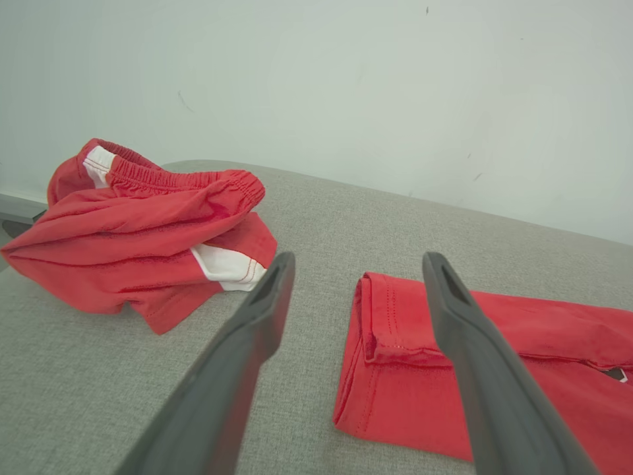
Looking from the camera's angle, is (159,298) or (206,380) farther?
(159,298)

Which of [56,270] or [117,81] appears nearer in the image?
[56,270]

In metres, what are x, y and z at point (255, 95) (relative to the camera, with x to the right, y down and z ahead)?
(-0.107, -0.251, 0.573)

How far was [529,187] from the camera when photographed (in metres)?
0.583

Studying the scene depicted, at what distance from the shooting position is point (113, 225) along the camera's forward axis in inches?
8.83

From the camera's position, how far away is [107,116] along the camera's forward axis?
2.082ft

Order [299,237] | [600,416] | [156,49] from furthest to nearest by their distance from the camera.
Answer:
[156,49]
[299,237]
[600,416]

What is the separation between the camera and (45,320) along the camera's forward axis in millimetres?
228

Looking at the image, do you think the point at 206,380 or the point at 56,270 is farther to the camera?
the point at 56,270

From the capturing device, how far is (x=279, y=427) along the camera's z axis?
0.184 m

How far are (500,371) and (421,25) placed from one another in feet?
1.869

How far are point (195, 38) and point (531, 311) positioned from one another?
2.033ft

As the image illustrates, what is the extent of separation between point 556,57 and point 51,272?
0.694 meters

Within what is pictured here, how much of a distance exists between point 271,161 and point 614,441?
0.598 meters

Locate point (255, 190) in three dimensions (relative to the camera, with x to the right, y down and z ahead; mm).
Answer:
(-44, -35, 240)

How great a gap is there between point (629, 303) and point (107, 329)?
1.515 feet

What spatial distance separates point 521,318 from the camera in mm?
239

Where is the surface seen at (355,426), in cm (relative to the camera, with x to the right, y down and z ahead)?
(2.2, 10.6, 18.0)

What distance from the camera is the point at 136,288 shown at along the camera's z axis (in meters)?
0.216

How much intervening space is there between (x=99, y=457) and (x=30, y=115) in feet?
2.459

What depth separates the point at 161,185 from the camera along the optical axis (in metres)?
0.265

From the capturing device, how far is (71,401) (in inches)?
7.36

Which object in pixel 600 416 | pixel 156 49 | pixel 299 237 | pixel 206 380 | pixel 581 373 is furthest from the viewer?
pixel 156 49
